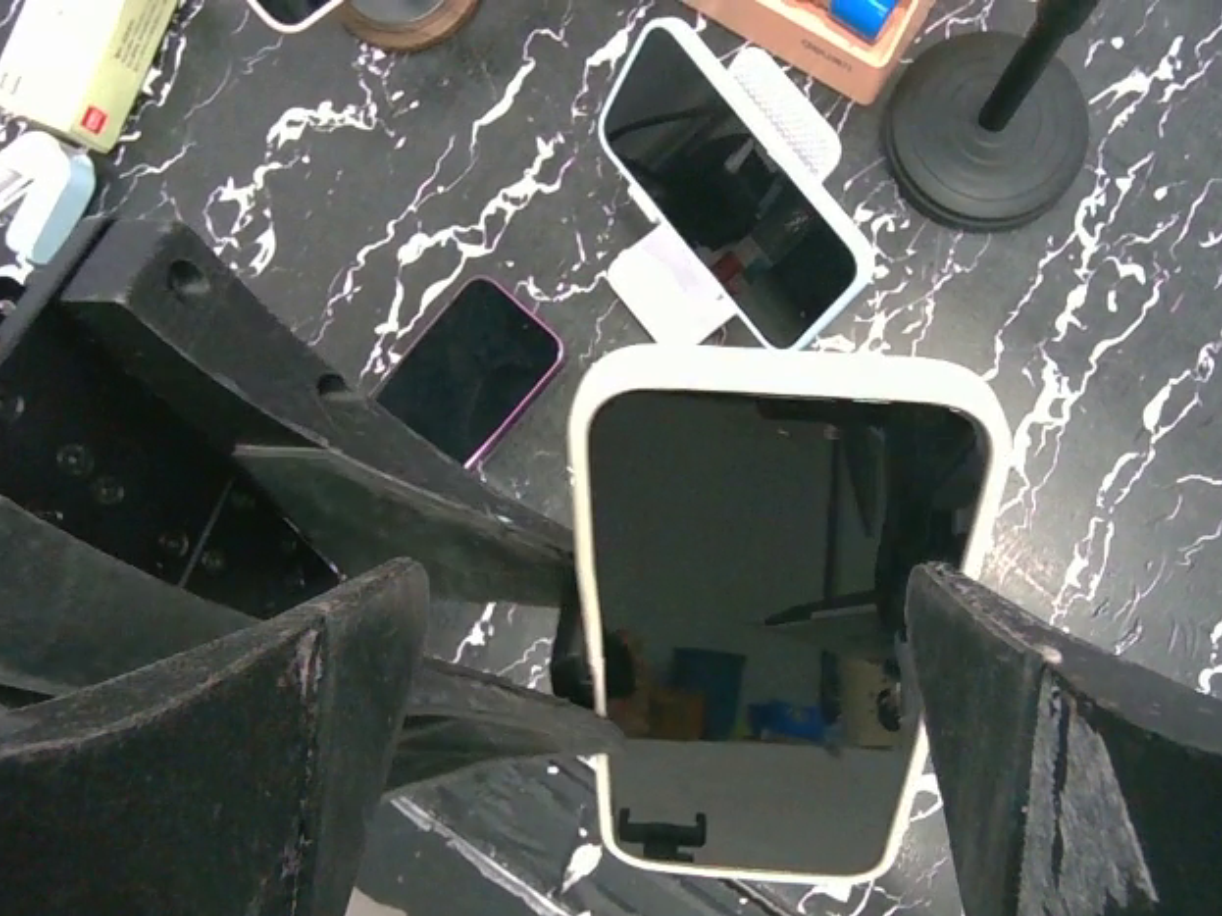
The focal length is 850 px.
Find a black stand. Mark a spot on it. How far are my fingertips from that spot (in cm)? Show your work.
Where the fingertips would meet: at (662, 580), depth ≈ 14.9 cm
Black stand: at (985, 116), depth ≈ 44.9 cm
Ahead = object depth - fingertip depth = 44.9 - 14.9 = 30.0 cm
Right of the fingertips ≈ 15.5 cm
Down from the fingertips ≈ -21.0 cm
Distance = √(ahead² + right² + down²) = √(30.0² + 15.5² + (-21.0)²) = 39.8 cm
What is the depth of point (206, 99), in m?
0.50
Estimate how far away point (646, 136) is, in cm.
40.0
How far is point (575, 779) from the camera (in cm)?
47.2
